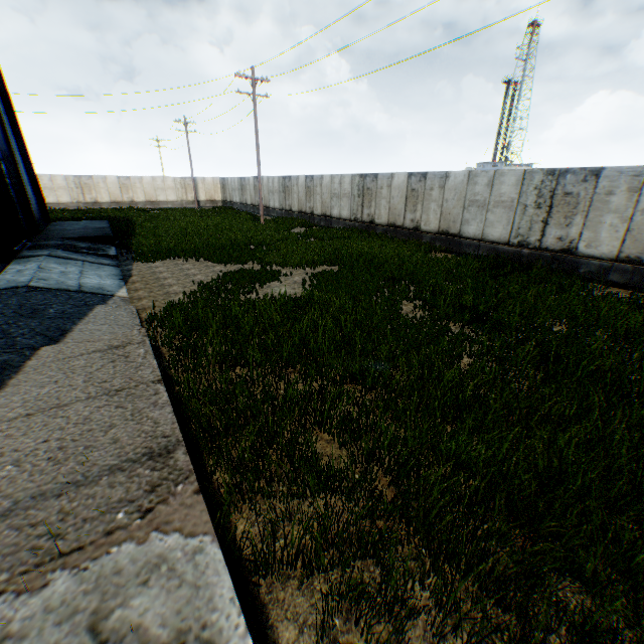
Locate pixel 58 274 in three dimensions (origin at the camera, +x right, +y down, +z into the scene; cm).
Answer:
(-815, -148, 997)

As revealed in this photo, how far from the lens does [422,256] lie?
45.5 feet

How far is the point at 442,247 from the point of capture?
54.0 ft

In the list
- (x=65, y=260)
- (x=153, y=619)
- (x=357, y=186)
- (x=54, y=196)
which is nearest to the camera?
(x=153, y=619)

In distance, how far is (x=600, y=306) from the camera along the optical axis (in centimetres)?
812

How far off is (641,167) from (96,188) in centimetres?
4596

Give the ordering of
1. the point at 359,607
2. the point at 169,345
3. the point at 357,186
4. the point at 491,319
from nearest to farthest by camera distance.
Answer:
the point at 359,607 < the point at 169,345 < the point at 491,319 < the point at 357,186

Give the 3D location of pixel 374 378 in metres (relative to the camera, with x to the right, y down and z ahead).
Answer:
(0.86, 0.92, 5.23)

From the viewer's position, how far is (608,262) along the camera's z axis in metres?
11.0

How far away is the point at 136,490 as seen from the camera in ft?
9.36

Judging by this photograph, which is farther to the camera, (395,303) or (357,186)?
(357,186)

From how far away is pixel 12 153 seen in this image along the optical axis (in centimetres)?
1582

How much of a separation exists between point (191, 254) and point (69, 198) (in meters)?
32.8

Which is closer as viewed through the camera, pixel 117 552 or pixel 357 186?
pixel 117 552

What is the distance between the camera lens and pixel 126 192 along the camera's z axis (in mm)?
38500

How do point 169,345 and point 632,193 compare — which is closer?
point 169,345

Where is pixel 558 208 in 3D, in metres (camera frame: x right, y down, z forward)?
(8.80, -4.20, 11.95)

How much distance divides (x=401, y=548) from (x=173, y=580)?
1.99m

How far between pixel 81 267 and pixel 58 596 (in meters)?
12.2

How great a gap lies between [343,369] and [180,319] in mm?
4041

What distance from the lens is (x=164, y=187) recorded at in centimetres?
4044

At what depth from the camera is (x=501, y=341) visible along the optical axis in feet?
21.6

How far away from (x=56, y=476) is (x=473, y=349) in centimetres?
688
